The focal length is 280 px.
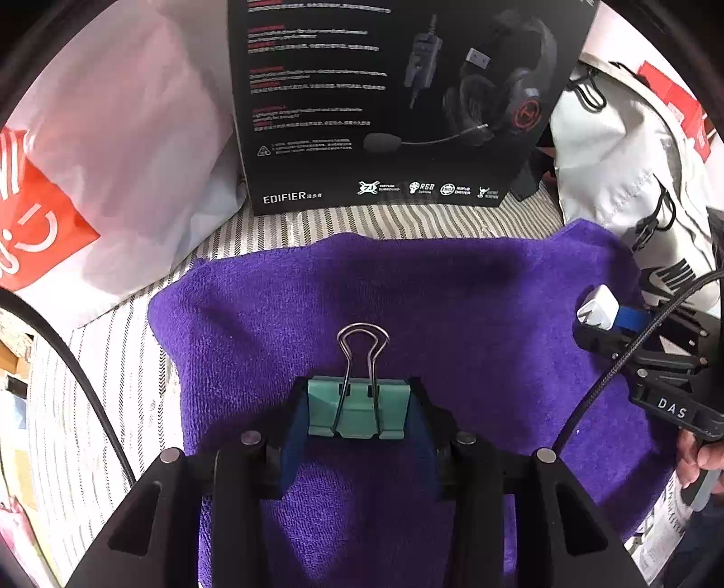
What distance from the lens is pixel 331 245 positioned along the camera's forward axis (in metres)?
0.125

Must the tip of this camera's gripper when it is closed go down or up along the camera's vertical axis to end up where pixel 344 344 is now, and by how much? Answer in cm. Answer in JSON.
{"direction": "up", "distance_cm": 2.0}

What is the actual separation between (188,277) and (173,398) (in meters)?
0.066

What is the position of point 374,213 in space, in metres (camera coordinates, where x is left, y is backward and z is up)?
(-0.012, -0.191, 0.073)

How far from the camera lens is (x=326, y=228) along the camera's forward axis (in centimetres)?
18.1

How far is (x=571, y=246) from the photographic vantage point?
0.507 feet

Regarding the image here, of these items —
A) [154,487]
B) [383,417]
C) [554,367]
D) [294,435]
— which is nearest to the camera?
[154,487]

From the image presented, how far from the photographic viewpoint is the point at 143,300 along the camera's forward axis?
14.1 cm

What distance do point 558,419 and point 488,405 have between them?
2.20 inches

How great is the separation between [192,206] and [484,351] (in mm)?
188

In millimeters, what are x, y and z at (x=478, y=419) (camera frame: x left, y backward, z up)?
(-62, -126, -54)

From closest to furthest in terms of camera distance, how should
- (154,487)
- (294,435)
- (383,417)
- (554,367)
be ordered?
(154,487) < (294,435) < (383,417) < (554,367)

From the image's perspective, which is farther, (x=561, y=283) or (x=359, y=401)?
(x=561, y=283)

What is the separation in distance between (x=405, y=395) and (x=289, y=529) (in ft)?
0.266

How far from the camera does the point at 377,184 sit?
6.93 inches

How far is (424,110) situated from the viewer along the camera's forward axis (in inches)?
4.97

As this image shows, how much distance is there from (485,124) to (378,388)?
174 millimetres

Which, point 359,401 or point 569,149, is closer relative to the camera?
point 359,401

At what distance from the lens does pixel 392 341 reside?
0.460 feet

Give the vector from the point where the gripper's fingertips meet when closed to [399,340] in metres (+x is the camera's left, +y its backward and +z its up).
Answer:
(-0.022, -0.010, 0.021)

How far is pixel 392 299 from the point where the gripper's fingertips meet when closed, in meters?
0.047

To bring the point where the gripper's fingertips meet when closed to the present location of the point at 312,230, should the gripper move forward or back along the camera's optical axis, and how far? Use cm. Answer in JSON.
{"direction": "forward", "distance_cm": 4.8}

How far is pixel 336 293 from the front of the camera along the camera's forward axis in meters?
0.129

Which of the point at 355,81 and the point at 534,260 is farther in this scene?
the point at 534,260

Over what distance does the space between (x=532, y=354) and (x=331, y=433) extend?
12.7cm

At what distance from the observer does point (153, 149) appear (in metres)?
0.078

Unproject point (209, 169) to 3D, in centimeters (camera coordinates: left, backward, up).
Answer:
(8.7, -12.9, 8.4)
